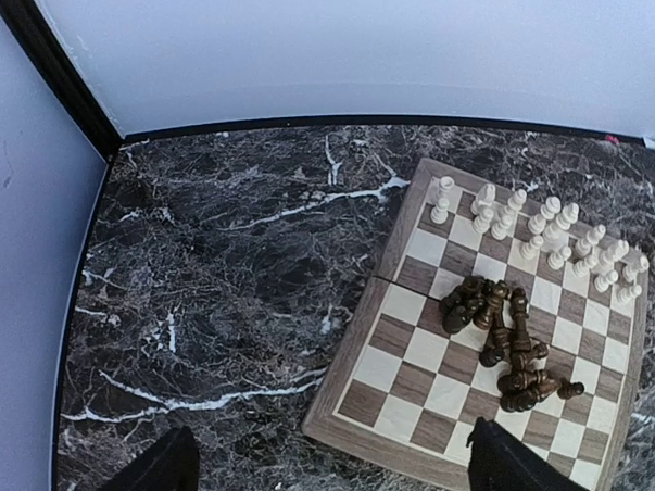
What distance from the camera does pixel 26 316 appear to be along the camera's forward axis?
1.035ft

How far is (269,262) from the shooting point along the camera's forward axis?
358 mm

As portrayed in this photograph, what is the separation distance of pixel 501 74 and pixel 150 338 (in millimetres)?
487

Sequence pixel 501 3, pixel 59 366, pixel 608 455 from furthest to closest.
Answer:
pixel 59 366 → pixel 501 3 → pixel 608 455

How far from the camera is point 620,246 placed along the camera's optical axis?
0.925 ft

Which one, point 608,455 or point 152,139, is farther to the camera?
point 152,139

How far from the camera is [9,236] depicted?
30.4 cm

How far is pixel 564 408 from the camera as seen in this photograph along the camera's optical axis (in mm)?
256

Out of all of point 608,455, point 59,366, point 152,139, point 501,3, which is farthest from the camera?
point 152,139

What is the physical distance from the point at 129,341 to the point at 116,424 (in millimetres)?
85

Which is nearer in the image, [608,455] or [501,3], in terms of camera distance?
[608,455]

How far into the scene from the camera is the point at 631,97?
37.4cm

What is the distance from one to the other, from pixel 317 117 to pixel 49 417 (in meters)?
0.488

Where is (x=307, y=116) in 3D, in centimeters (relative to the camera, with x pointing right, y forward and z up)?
(-2.5, 45.6, 16.4)

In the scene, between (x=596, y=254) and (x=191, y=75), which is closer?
(x=596, y=254)

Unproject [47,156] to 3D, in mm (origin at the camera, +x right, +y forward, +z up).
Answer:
(-348, 365, 112)

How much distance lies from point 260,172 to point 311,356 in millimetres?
209

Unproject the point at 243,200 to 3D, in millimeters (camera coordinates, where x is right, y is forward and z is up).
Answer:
(-89, 391, 48)

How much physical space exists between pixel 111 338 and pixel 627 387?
51.2 cm

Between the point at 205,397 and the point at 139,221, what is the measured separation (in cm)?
21.2

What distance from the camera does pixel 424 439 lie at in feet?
0.844

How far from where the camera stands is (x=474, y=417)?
262 mm

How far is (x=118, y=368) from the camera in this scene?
317mm
